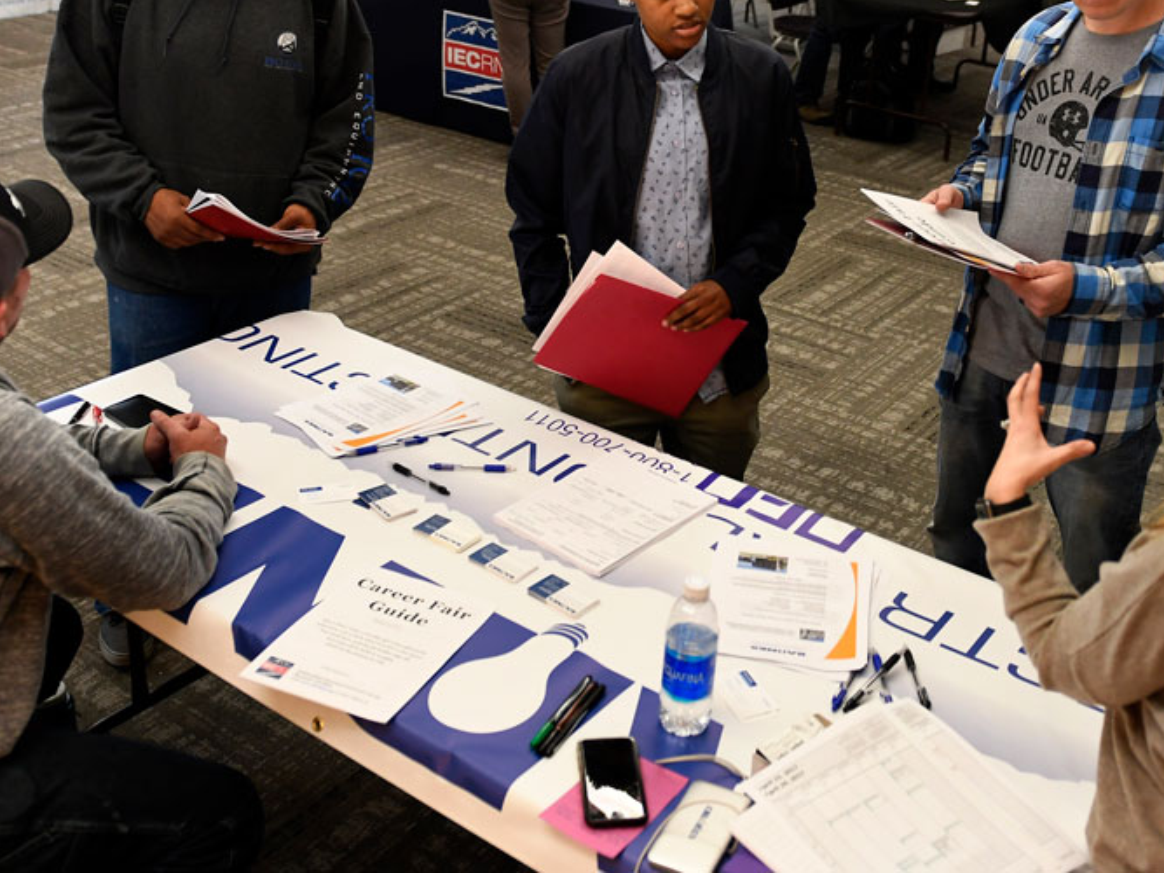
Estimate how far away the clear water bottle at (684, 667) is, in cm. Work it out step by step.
Opposite edges: (698, 576), (681, 738)
True span across the line of sight ≈ 19.1 cm
Apparent span = √((698 − 681)² + (738 − 576)²) = 163 px
Focal length ≈ 1300 px
Depth = focal length × true span ÷ apparent span = 1300 × 19.1 ÷ 163 = 152.3 cm
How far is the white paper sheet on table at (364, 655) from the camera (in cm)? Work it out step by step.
Opposite edges: (241, 675), (489, 614)
True span across the line of sight ≈ 32.6 cm
Apparent span = √((489 − 241)² + (675 − 614)²) = 255 px
Depth = focal length × true span ÷ apparent span = 1300 × 32.6 ÷ 255 = 166.2 cm
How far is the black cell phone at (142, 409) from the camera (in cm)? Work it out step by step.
Opposite edges: (103, 412), (182, 411)
True span across the line of sight ≈ 13.3 cm
Apparent span = √((182 − 103)² + (412 − 411)²) = 79 px
Depth = focal length × true span ÷ apparent span = 1300 × 13.3 ÷ 79 = 218.9 cm
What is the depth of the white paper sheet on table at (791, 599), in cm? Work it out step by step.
Opposite edges: (711, 596), (870, 596)
True span across the line of sight ≈ 21.9 cm
Apparent span = 870 − 711 = 159 px
Depth = focal length × true span ÷ apparent span = 1300 × 21.9 ÷ 159 = 179.1 cm
